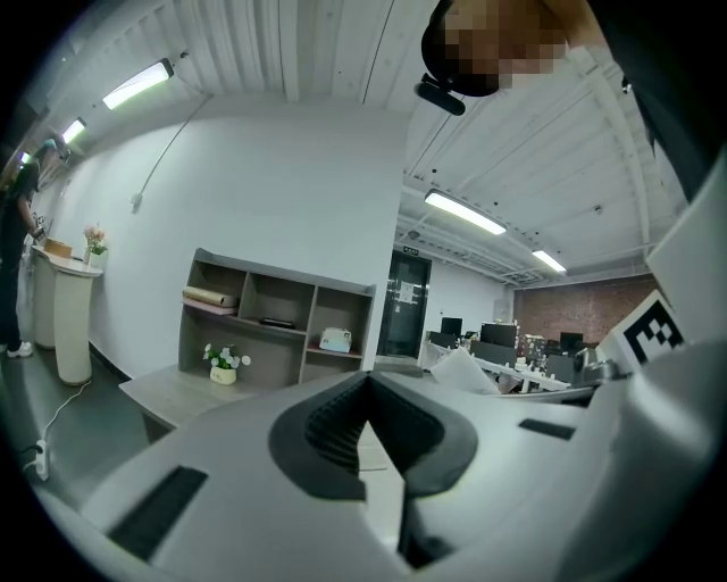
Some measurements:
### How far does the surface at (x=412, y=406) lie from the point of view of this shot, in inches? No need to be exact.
Approximately 3in.

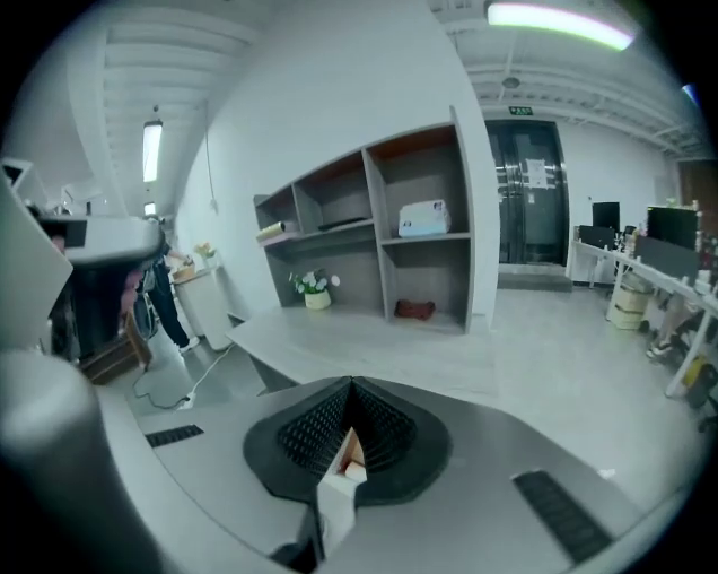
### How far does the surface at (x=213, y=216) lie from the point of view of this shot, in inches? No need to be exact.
Approximately 49in.

